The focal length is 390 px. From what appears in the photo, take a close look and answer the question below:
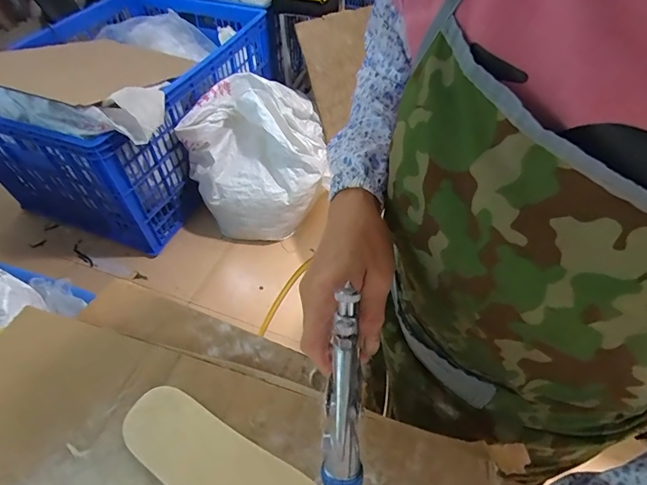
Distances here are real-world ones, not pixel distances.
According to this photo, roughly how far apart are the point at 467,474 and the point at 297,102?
1.322 metres

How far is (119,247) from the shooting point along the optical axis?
145.9cm

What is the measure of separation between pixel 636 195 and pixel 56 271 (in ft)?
5.254

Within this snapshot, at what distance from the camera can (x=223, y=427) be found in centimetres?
37.2

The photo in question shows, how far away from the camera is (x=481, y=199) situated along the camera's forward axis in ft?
0.717

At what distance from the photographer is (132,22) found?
1758 millimetres

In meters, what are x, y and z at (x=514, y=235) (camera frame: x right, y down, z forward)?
(0.101, -0.004, 0.206)

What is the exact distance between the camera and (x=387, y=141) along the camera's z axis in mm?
339

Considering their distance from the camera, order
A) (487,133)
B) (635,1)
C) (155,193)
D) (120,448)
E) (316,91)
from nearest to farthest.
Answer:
(635,1), (487,133), (120,448), (155,193), (316,91)

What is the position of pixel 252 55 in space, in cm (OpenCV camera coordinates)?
(-29.4, -78.0, 161.6)

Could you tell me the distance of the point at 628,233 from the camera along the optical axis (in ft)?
0.558

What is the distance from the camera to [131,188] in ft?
4.064

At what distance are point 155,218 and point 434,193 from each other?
4.383 ft

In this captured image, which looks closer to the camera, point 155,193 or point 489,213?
point 489,213

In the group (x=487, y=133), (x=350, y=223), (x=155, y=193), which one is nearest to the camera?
(x=487, y=133)

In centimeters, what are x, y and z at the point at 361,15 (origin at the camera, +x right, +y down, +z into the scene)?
(15.9, -96.0, 163.7)

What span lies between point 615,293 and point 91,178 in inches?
52.59

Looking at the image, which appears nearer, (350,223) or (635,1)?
(635,1)

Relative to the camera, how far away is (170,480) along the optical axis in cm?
34.1

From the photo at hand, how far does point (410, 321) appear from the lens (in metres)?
0.398

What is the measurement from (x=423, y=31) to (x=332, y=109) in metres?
1.374

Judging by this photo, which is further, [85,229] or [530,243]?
[85,229]

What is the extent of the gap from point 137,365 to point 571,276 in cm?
40.7
